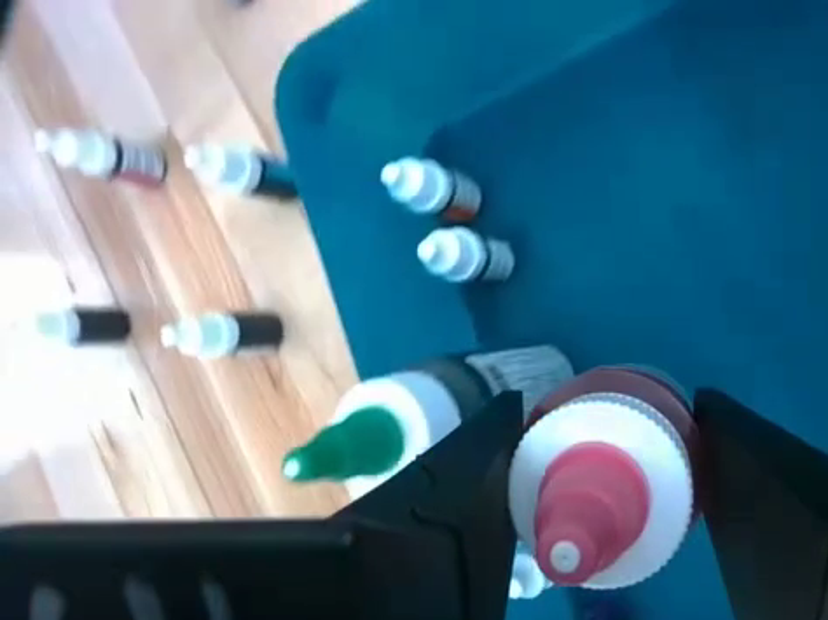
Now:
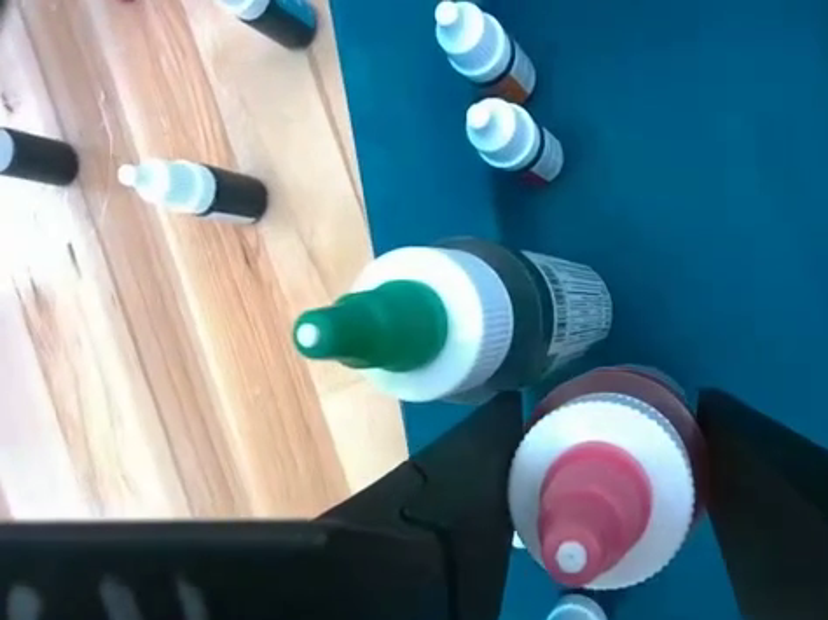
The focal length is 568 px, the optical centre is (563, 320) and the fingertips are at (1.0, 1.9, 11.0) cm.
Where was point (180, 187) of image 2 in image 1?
[211, 337]
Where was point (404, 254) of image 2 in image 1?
[368, 386]
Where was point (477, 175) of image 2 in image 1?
[443, 289]
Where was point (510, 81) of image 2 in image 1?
[455, 209]
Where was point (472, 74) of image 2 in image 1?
[423, 210]
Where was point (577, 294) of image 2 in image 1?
[525, 380]
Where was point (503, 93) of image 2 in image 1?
[452, 219]
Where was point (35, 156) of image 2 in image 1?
[96, 326]
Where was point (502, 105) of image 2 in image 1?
[446, 235]
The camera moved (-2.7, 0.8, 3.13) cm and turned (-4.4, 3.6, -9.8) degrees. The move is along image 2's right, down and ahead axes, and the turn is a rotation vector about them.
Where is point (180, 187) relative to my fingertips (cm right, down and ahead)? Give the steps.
Same point in image 1: (211, 337)
Lens distortion: small
Without the rotation = (211, 337) rotated by (4.4, -3.6, 9.8) degrees = (164, 227)
Shift in y = 227 − 187 = 40 px
Pixels from centre = 227 − 320 = -93 px
Depth = (focal length × move down − pixels from centre × move ahead) ÷ shift = (568 × 0.8 − (-93) × 3.13) ÷ 40 = (454.4 − (-291.09)) ÷ 40 = 745.49 ÷ 40 = 18.6 cm
Right of the camera ≈ -12.7 cm
Down from the camera ≈ -4.4 cm
Offset = (right, down, depth) − fingertips = (-12.7, -4.4, 18.6) − (1.0, 1.9, 11.0) = (-13.7, -6.3, 7.6) cm
Would closing now pinch that exact spot? no
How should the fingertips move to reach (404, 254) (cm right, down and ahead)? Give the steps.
Same point in image 1: (368, 386)
Lens distortion: small
Without the rotation = (368, 386) rotated by (4.4, -3.6, 9.8) degrees = (323, 306)
Shift in x = 323 − 404 = -81 px
Pixels from centre = 323 − 563 = -240 px
Depth = (focal length × move right − pixels from centre × move ahead) ÷ shift = (568 × (-2.7) − (-240) × 3.13) ÷ (-81) = (-1533.6 − (-751.2)) ÷ (-81) = -782.4 ÷ (-81) = 9.7 cm
Right of the camera = (x − centre x) × depth ÷ focal length = (404 − 563) × 9.7 ÷ 568 = -2.7 cm
Down from the camera = (y − centre y) × depth ÷ focal length = (254 − 320) × 9.7 ÷ 568 = -1.1 cm
Offset = (right, down, depth) − fingertips = (-2.7, -1.1, 9.7) − (1.0, 1.9, 11.0) = (-3.7, -3.0, -1.3) cm
Would closing now pinch that exact spot? no
